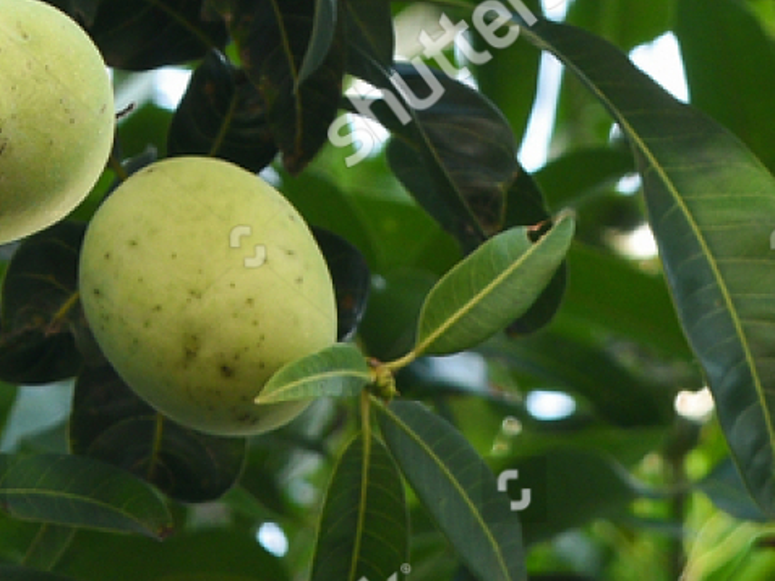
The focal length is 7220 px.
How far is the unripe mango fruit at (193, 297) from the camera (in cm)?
226.3
